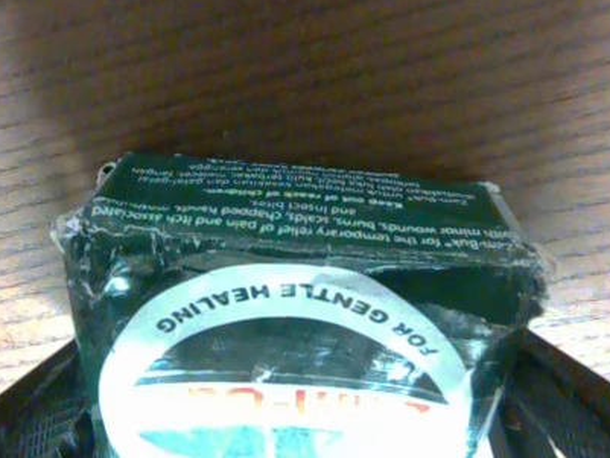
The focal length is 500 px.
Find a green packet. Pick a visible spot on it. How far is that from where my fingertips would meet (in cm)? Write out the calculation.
Where the fingertips would meet: at (280, 363), depth ≈ 9.5 cm
Green packet: at (305, 298), depth ≈ 6.3 cm
Forward = object depth − fingertip depth = 6.3 − 9.5 = -3.2 cm
Right of the fingertips ≈ 0.3 cm
Down from the fingertips ≈ -2.0 cm
Total distance = √(forward² + right² + down²) = √((-3.2)² + 0.3² + (-2.0)²) = 3.8 cm
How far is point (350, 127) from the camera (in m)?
0.080
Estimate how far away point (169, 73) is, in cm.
7.7
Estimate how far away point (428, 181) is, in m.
0.081
